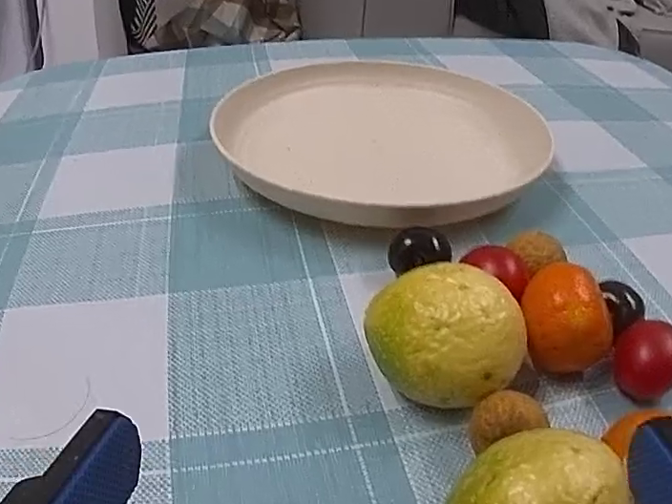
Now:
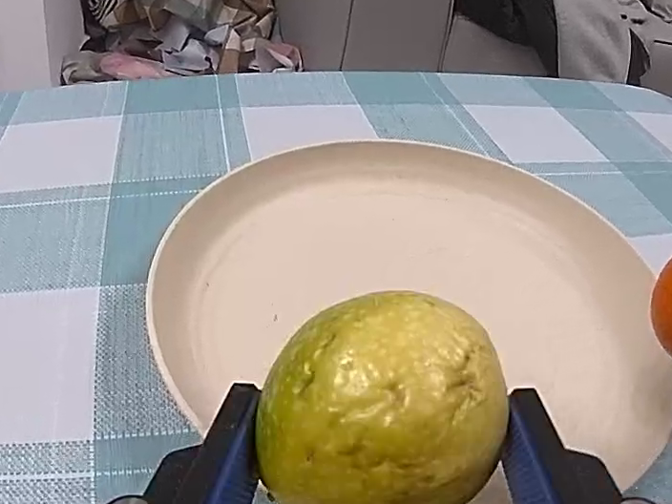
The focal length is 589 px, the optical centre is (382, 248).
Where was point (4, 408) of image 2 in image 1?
[112, 198]
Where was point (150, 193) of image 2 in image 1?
[207, 104]
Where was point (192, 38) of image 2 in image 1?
hidden
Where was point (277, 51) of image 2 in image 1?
hidden
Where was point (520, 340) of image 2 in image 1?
[446, 161]
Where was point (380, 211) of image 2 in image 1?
[359, 102]
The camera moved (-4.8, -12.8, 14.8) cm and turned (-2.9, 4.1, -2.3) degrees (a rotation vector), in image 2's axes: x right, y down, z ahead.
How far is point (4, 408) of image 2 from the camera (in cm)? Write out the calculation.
In image 1: (112, 198)
Lens distortion: too large to triangulate
Depth by eye ≈ 20.5 cm
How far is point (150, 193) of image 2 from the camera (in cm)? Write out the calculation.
In image 1: (207, 104)
Lens distortion: too large to triangulate
Depth by eye ≈ 33.5 cm
